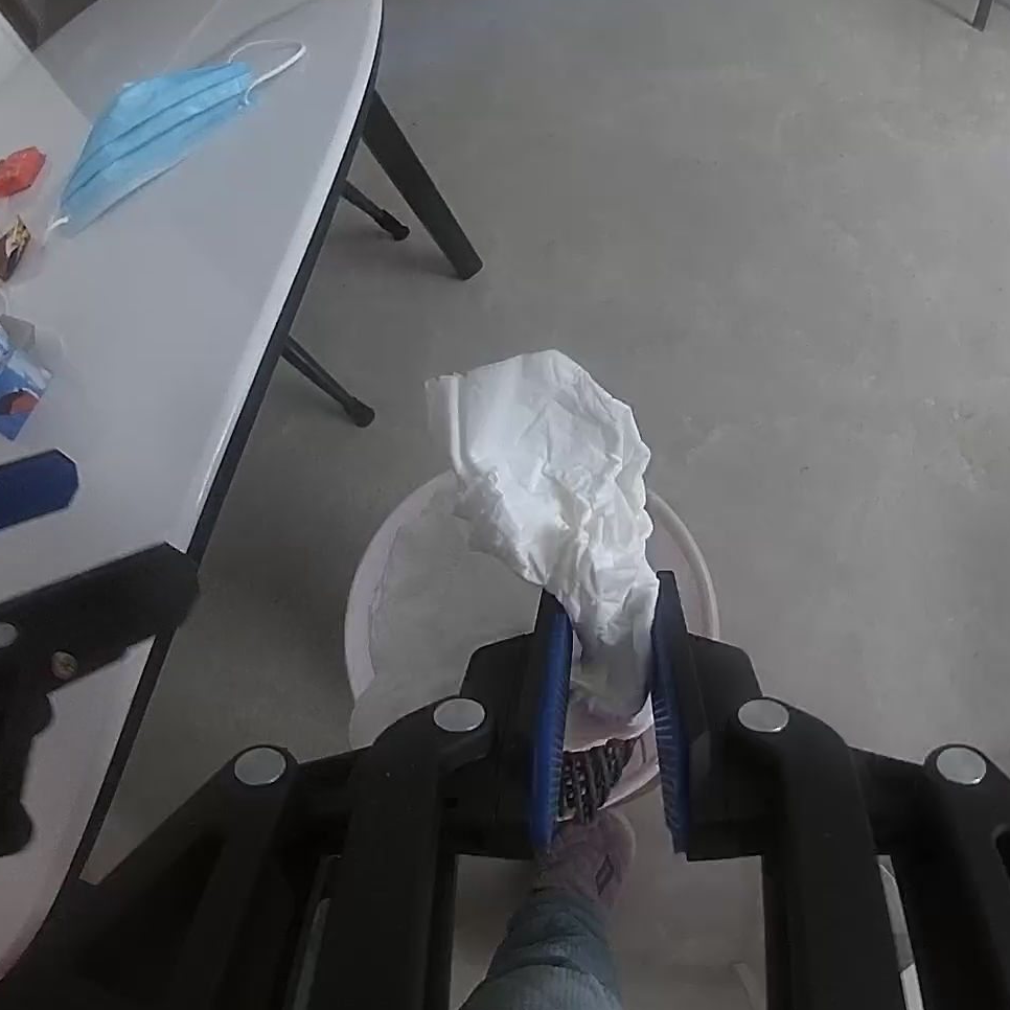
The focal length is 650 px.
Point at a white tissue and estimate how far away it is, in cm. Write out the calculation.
Location: (550, 458)
Endpoints: (515, 358), (622, 721)
Apparent size = √((622 - 515)² + (721 - 358)²) = 378 px
Actual size ≈ 6.8 cm
Depth = focal length · actual size / apparent size = 650 · 6.8 / 378 = 11.7 cm
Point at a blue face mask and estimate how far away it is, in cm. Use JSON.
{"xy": [148, 128], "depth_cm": 29.3}
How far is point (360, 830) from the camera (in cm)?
5.6
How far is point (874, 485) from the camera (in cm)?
92.9
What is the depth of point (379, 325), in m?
1.170
